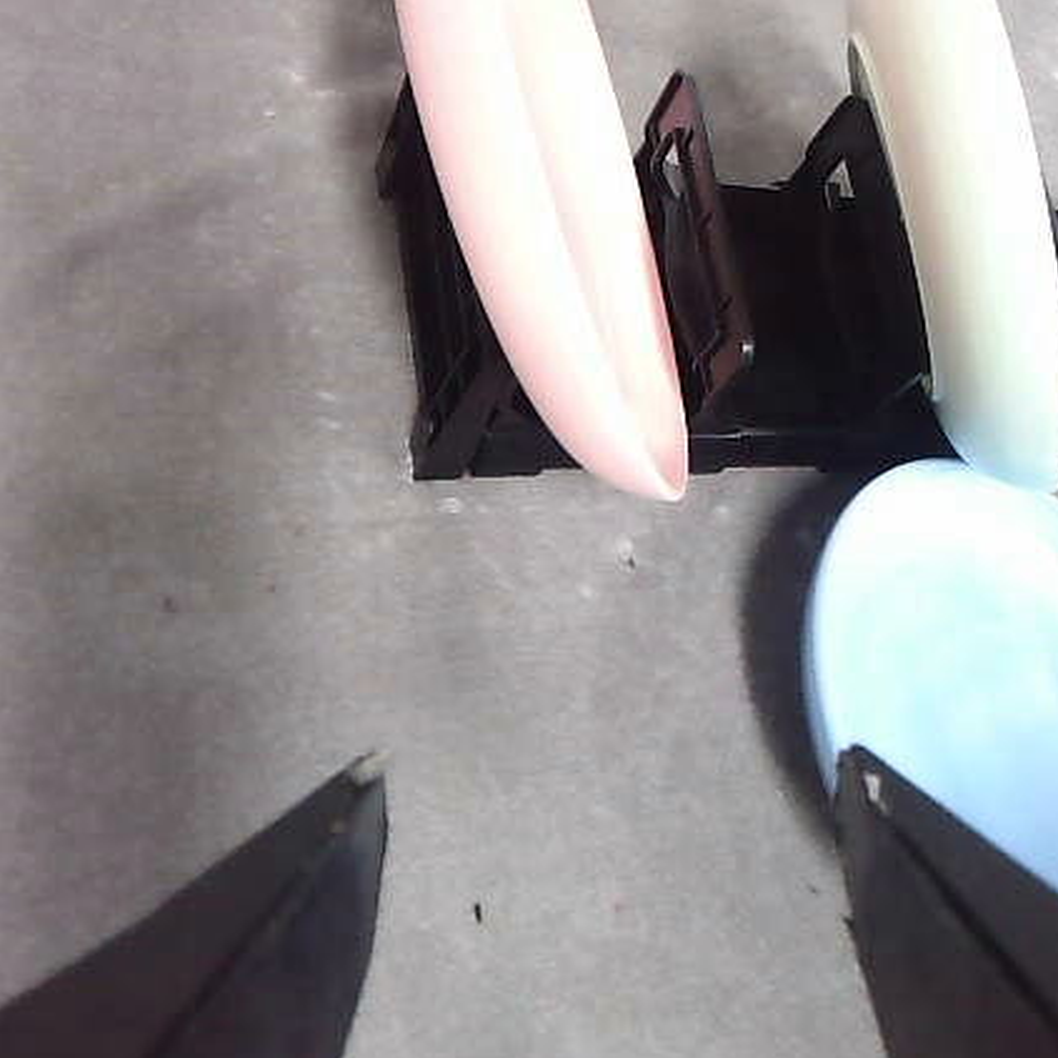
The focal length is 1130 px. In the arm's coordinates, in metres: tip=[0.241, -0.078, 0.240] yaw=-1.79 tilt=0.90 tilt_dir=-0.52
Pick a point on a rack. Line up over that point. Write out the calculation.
Rack: pixel (796, 326)
Where the gripper would land: (332, 983)
Error right in the image ≈ 0.141 m
Error up in the image ≈ 0.228 m
Image right, in the arm's axes = (cos(yaw), sin(yaw)) = (cos(-1.79), sin(-1.79)) = (-0.217, -0.976)
Image up, in the arm's axes = (-sin(yaw), cos(yaw)) = (0.976, -0.217)
Move = error right × image right + error up × image up = 0.141 × (-0.217, -0.976) + 0.228 × (0.976, -0.217) = (0.192, -0.187) m
New position = tip + move = (0.241, -0.078) + (0.192, -0.187) = (0.433, -0.265) m
Length of the move = √(0.192² + (-0.187)²) = 0.268 m
Already lined up (within 0.02 m)? 0.268 ≥ 0.02, so no
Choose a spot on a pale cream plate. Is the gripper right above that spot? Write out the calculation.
Pale cream plate: pixel (959, 191)
Where the gripper would land: (332, 983)
Error right in the image ≈ 0.116 m
Error up in the image ≈ 0.178 m
Image right, in the arm's axes = (cos(yaw), sin(yaw)) = (cos(-1.79), sin(-1.79)) = (-0.217, -0.976)
Image up, in the arm's axes = (-sin(yaw), cos(yaw)) = (0.976, -0.217)
Move = error right × image right + error up × image up = 0.116 × (-0.217, -0.976) + 0.178 × (0.976, -0.217) = (0.149, -0.152) m
New position = tip + move = (0.241, -0.078) + (0.149, -0.152) = (0.390, -0.230) m
Length of the move = √(0.149² + (-0.152)²) = 0.213 m
Lined up (within 0.02 m)? 0.213 ≥ 0.02, so no
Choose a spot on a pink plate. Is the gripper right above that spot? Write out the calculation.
Pink plate: pixel (534, 191)
Where the gripper would land: (332, 983)
Error right in the image ≈ 0.004 m
Error up in the image ≈ 0.139 m
Image right, in the arm's axes = (cos(yaw), sin(yaw)) = (cos(-1.79), sin(-1.79)) = (-0.217, -0.976)
Image up, in the arm's axes = (-sin(yaw), cos(yaw)) = (0.976, -0.217)
Move = error right × image right + error up × image up = 0.004 × (-0.217, -0.976) + 0.139 × (0.976, -0.217) = (0.135, -0.034) m
New position = tip + move = (0.241, -0.078) + (0.135, -0.034) = (0.376, -0.112) m
Length of the move = √(0.135² + (-0.034)²) = 0.139 m
Lined up (within 0.02 m)? 0.139 ≥ 0.02, so no
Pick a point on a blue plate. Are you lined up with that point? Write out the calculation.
Blue plate: pixel (1046, 691)
Where the gripper would land: (332, 983)
Error right in the image ≈ 0.252 m
Error up in the image ≈ 0.108 m
Image right, in the arm's axes = (cos(yaw), sin(yaw)) = (cos(-1.79), sin(-1.79)) = (-0.217, -0.976)
Image up, in the arm's axes = (-sin(yaw), cos(yaw)) = (0.976, -0.217)
Move = error right × image right + error up × image up = 0.252 × (-0.217, -0.976) + 0.108 × (0.976, -0.217) = (0.051, -0.269) m
New position = tip + move = (0.241, -0.078) + (0.051, -0.269) = (0.292, -0.347) m
Length of the move = √(0.051² + (-0.269)²) = 0.274 m
Lined up (within 0.02 m)? 0.274 ≥ 0.02, so no
